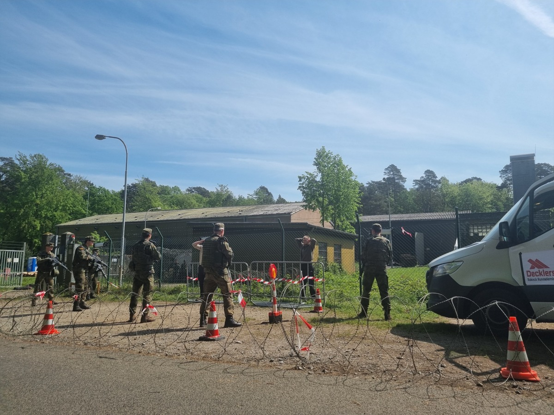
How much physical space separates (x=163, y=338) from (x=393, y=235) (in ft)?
81.1

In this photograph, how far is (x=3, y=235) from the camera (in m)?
50.8

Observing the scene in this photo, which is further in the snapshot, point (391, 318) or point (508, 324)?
point (391, 318)

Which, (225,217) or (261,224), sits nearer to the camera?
(261,224)

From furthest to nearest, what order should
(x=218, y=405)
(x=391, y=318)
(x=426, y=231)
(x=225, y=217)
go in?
(x=225, y=217) → (x=426, y=231) → (x=391, y=318) → (x=218, y=405)

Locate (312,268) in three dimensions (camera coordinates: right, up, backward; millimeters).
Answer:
(1042, -1781, -12516)

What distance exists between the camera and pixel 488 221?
1047 cm

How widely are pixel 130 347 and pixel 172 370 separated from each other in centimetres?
173

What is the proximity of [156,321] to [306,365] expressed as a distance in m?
4.89

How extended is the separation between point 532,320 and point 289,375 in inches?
197

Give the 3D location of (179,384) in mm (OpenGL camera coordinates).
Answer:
(-1058, -1933, -4680)

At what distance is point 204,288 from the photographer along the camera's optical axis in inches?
331

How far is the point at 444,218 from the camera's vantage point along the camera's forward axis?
4316 cm

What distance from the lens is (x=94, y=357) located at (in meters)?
6.09

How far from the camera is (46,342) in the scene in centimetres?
727

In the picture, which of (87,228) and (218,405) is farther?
(87,228)

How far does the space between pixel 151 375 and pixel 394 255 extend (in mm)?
18158

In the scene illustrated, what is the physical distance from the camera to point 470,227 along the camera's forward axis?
37.0ft

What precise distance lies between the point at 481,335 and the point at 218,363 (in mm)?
4659

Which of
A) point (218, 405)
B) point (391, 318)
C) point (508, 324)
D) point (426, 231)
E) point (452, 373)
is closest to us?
point (218, 405)

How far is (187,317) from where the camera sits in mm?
10117

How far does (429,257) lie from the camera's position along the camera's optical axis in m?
24.1

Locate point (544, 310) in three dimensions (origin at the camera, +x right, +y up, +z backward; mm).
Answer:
(4083, -1577, -6570)
